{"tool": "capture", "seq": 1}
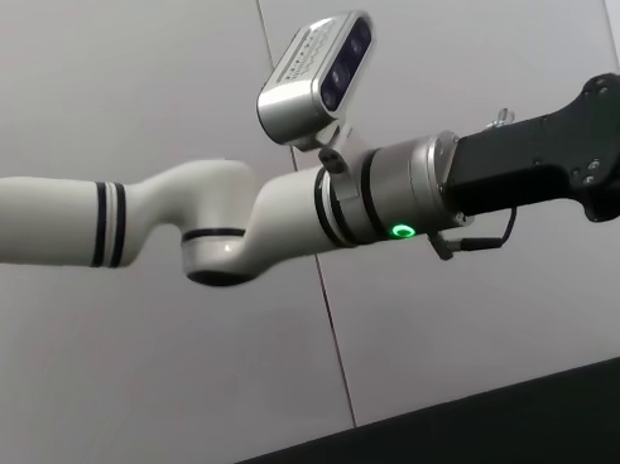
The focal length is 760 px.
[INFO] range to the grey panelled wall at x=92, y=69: 0.718 metres
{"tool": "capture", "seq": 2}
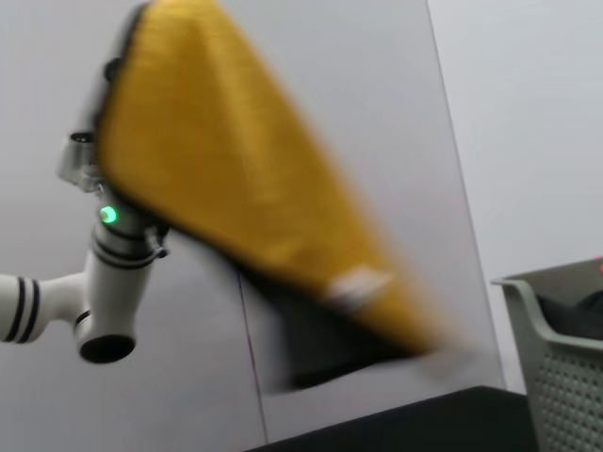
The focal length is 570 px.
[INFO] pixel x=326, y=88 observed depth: 0.836 metres
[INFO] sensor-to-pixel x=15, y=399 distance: 0.648 metres
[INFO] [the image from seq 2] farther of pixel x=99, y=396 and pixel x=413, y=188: pixel x=413, y=188
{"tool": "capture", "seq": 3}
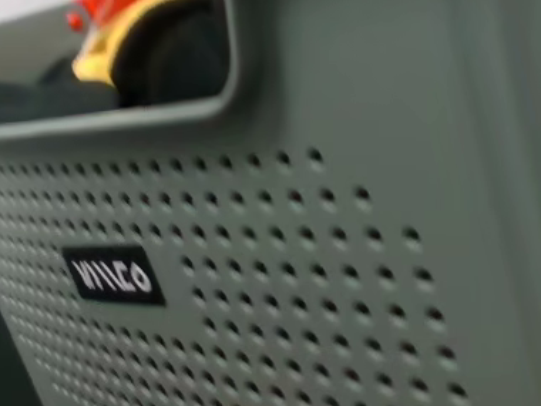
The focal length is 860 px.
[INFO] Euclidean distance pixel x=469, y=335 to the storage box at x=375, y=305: 0.028 metres
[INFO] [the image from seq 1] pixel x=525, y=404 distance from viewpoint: 0.724 metres
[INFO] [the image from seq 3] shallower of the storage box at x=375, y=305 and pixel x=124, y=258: the storage box at x=375, y=305
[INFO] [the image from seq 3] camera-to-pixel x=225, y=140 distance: 0.245 metres
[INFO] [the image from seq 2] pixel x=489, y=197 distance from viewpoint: 0.871 metres
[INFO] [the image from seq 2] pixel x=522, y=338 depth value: 0.443 metres
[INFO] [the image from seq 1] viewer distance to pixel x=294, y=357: 0.744 metres
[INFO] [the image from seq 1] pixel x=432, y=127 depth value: 0.795 metres
